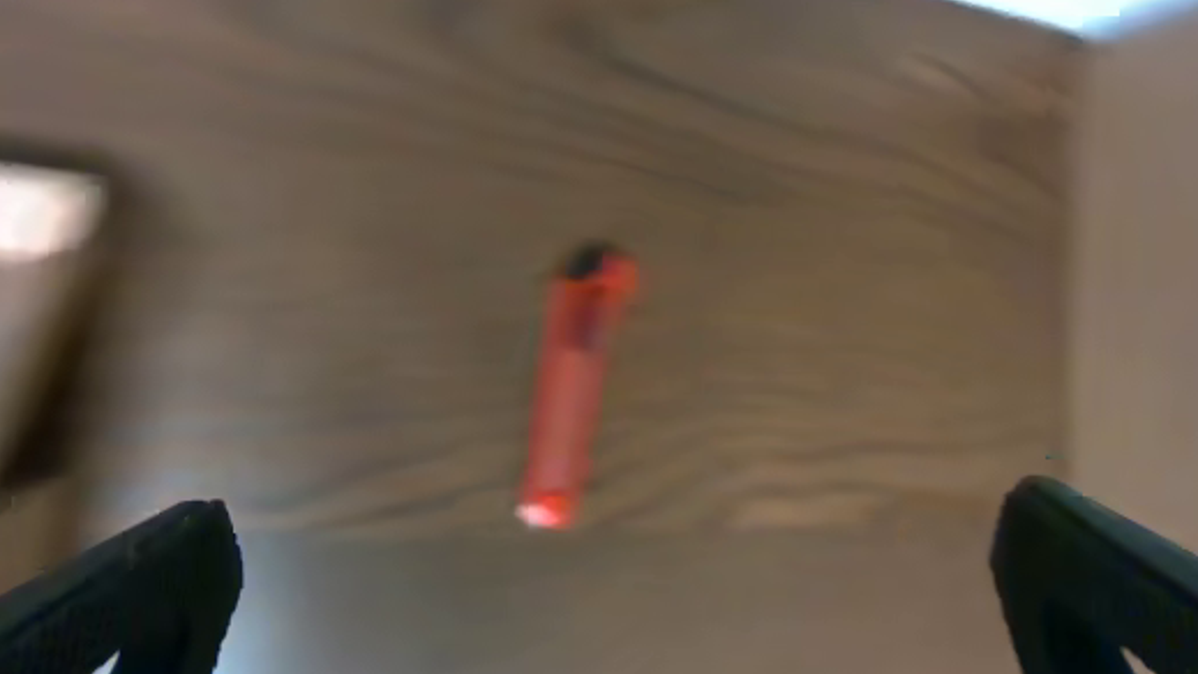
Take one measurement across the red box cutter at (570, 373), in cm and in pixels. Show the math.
Actual span ≈ 15.5 cm
Edges: (530, 525), (604, 246)
Span in pixels = √((604 - 530)² + (525 - 246)²) = 289 px
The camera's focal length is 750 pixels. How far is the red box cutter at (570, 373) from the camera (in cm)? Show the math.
Depth = focal length · actual span / span in pixels = 750 · 15.5 / 289 = 40.2 cm
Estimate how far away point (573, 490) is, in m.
0.404
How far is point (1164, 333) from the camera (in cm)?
47.5
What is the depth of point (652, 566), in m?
0.418
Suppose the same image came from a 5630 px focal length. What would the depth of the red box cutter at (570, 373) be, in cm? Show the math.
Depth = focal length · actual span / span in pixels = 5630 · 15.5 / 289 = 302.0 cm
